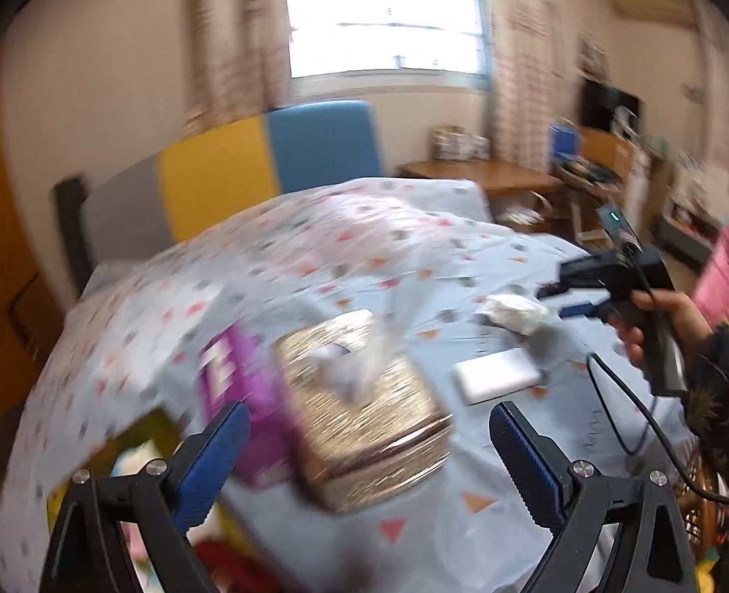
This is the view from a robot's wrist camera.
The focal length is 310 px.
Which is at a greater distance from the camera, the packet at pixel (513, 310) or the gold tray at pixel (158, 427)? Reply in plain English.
The packet is further.
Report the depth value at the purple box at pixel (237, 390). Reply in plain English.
0.205m.
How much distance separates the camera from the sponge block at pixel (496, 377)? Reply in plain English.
The depth is 0.334m.
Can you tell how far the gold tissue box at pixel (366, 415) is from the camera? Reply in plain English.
It's roughly 0.218m from the lens.
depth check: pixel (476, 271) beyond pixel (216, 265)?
no
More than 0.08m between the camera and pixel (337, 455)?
yes
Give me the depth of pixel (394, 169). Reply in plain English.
Estimated at 1.335m.
